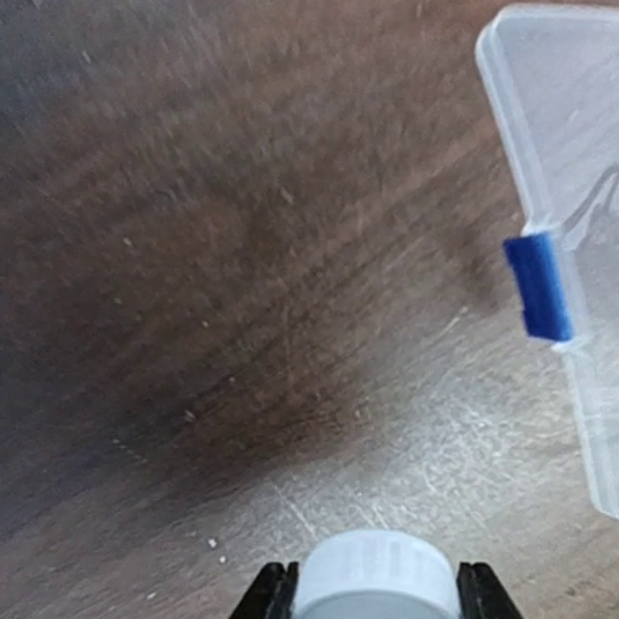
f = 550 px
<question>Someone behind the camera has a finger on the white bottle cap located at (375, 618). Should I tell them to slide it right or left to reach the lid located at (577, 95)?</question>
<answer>Right.</answer>
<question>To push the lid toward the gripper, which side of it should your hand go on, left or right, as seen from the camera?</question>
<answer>Right.</answer>
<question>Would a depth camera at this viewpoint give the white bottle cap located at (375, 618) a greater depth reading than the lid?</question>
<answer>No.</answer>
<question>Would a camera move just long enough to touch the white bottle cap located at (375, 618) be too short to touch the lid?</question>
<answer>Yes.</answer>
